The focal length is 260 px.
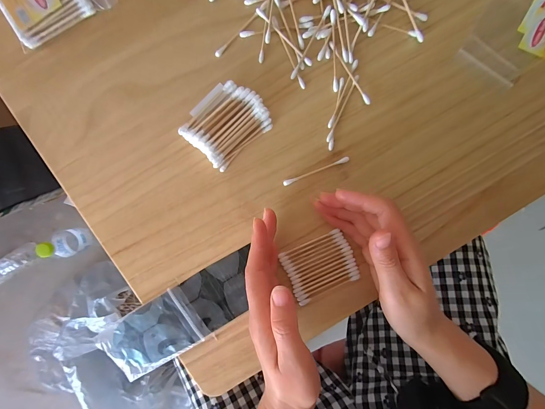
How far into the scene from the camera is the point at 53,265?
80.7 cm

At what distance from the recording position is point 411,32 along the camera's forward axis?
26.0cm

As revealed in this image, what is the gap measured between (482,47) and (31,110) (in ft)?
1.499

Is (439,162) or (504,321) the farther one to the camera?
(504,321)

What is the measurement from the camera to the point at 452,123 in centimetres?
27.9

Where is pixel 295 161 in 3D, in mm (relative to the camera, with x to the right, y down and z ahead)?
(24, -44, 264)

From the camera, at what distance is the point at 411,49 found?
264 millimetres

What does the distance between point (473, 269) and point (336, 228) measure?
19.3cm

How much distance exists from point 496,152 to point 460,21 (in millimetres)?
141

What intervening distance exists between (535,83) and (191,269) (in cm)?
41.4

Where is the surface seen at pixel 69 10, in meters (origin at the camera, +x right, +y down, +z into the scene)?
(-0.181, -0.174, 0.232)

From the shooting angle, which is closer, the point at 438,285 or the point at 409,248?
the point at 409,248

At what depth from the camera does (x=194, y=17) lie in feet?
0.815

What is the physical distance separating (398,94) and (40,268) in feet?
3.355

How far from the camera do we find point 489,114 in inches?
10.89

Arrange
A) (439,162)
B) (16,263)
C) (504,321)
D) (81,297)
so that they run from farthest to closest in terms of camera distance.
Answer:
(504,321), (16,263), (81,297), (439,162)

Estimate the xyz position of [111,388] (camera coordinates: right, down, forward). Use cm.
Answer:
(-41.9, 47.8, 67.6)

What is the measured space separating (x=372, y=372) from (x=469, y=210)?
0.221 metres

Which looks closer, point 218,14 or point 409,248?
point 409,248

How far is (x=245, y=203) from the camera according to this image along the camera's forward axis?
0.877 ft

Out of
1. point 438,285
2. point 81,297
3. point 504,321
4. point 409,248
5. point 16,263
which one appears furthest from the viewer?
point 504,321

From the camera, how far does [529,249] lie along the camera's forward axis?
1.041 metres

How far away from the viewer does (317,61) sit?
0.257 meters
